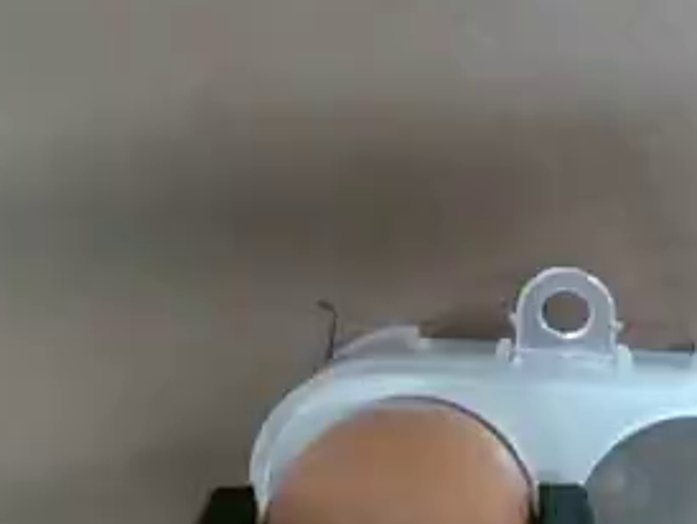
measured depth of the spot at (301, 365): 190 millimeters.
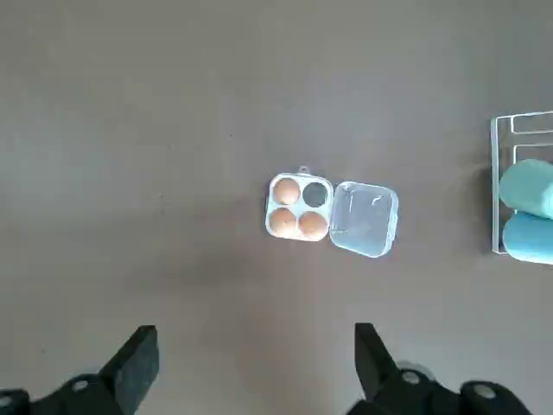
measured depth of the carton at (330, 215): 532 millimeters.
